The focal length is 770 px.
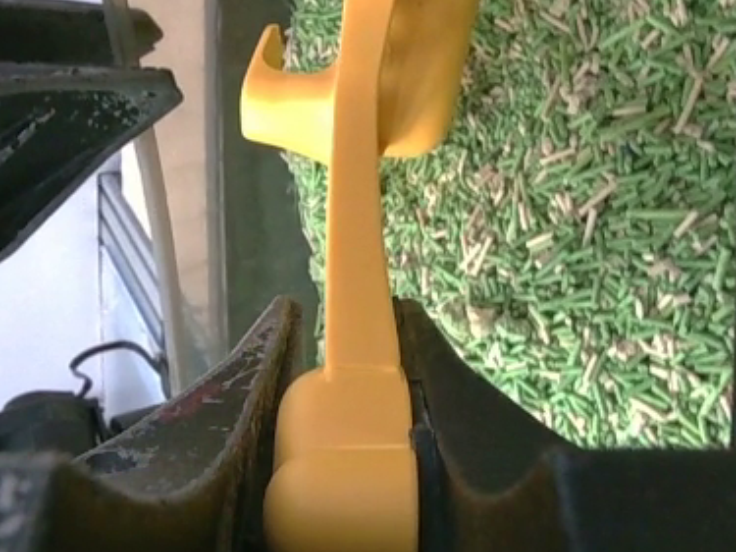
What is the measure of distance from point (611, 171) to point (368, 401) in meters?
0.097

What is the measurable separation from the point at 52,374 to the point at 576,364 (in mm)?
745

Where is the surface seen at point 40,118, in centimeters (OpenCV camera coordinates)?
(-8.9, -4.3, 20.6)

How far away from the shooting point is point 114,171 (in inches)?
27.72

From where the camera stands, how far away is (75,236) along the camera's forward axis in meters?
0.750

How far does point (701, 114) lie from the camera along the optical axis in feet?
0.504

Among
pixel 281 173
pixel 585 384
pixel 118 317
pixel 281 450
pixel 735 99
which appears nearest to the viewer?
pixel 281 450

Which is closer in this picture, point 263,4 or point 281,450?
point 281,450

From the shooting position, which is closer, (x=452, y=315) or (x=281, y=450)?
(x=281, y=450)

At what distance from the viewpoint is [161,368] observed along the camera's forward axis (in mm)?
583

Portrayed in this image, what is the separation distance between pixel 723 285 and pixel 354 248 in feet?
0.260

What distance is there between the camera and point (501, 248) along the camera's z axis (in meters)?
0.185

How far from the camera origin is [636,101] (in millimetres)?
162

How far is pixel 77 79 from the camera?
0.204 m

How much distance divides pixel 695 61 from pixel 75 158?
0.168m

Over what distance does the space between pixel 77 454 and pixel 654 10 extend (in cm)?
40.6

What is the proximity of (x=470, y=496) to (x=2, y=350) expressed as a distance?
794mm

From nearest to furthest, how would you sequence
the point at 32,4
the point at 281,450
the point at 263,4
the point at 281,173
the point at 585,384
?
the point at 281,450 → the point at 585,384 → the point at 32,4 → the point at 263,4 → the point at 281,173

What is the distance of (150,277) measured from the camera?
632 mm

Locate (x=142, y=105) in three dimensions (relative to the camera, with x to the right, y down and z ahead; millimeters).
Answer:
(-65, -50, 220)

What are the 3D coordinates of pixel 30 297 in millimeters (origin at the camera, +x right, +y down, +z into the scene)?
(-329, 20, 754)

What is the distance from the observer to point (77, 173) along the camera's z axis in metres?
0.224

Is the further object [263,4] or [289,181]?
[289,181]
